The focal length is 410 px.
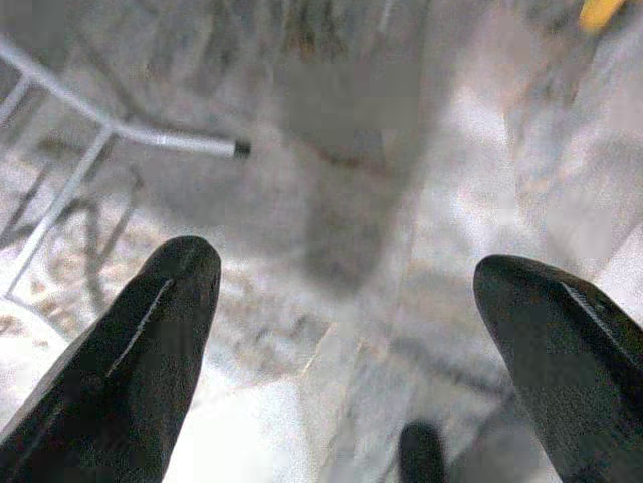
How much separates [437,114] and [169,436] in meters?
0.81

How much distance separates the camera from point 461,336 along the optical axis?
0.67 meters

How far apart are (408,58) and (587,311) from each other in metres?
0.87

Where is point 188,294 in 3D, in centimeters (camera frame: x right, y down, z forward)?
(-2.6, 1.0, 7.9)

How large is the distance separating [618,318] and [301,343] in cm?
65.4

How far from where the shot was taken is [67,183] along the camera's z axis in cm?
77.0

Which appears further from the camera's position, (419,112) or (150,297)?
(419,112)

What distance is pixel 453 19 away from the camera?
847 millimetres

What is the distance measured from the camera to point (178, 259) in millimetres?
85

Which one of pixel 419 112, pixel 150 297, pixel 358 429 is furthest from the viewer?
pixel 419 112

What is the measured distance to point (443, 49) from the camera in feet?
2.73

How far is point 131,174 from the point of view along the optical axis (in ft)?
2.69

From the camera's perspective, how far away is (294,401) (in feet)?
2.19

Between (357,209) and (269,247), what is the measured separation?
17.4 centimetres

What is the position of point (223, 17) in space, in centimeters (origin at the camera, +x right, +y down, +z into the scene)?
(-22.0, -49.6, 89.6)

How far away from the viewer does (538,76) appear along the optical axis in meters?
0.79

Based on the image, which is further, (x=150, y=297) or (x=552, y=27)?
(x=552, y=27)

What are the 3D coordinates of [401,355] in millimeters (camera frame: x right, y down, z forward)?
(129, 187, 669)

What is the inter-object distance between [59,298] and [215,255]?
81.4 centimetres

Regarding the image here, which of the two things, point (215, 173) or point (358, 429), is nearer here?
point (358, 429)

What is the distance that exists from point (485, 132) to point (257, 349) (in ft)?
1.89

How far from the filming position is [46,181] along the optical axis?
2.789 ft

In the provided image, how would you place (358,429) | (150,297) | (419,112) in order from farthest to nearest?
(419,112) > (358,429) > (150,297)
